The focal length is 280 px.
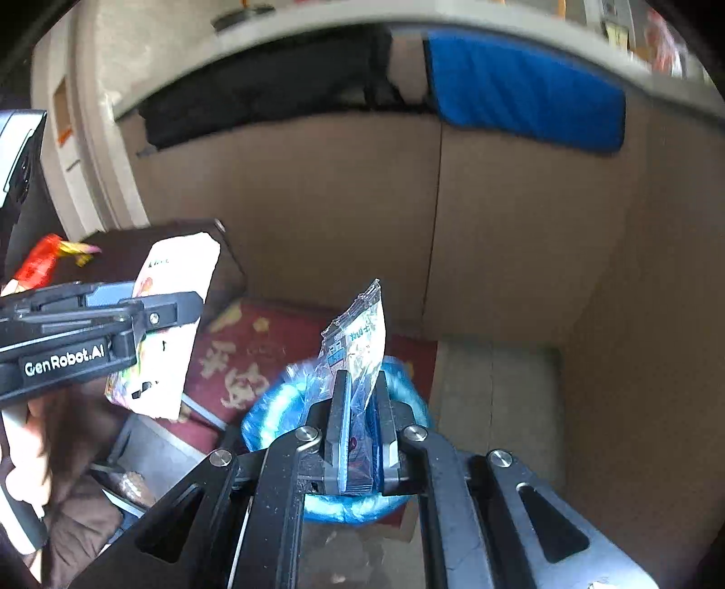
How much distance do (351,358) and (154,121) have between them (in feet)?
2.720

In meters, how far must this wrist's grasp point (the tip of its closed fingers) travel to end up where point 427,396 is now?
0.609

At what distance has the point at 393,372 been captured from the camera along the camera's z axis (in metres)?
0.405

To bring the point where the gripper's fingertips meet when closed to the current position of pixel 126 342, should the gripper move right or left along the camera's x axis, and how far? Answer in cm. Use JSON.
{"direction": "left", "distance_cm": 8.2}

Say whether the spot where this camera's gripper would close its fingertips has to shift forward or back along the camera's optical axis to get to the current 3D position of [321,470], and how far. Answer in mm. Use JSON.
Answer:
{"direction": "back", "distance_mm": 63}

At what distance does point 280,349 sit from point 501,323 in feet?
2.042

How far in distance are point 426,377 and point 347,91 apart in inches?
27.09

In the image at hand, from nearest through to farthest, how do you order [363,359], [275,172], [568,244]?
[363,359], [568,244], [275,172]

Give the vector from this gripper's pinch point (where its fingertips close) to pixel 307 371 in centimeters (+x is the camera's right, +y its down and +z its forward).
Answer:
(-8.2, 5.9, 28.1)

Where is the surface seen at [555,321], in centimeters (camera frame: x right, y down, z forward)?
(49.7, 3.4, 58.9)

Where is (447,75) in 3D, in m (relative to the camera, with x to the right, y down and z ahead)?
(0.134, -0.361, 0.307)

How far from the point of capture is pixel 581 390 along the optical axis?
51.2 centimetres

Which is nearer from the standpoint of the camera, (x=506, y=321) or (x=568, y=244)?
(x=568, y=244)

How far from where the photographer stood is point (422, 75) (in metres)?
0.332

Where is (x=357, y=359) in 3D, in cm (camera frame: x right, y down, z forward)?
(-0.2, 2.4, 12.6)

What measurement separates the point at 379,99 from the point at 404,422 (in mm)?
492

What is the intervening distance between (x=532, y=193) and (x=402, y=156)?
0.250 meters

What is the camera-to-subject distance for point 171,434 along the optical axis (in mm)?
598

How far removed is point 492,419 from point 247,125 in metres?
0.898

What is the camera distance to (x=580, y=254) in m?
0.453

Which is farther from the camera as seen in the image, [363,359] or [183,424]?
[183,424]

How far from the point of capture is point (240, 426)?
62.9 cm

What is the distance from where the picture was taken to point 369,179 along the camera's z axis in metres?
0.500

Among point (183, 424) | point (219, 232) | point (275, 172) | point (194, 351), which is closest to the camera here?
point (219, 232)

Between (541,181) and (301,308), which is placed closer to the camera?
(541,181)

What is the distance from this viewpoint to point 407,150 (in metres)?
0.440

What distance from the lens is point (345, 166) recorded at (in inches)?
19.43
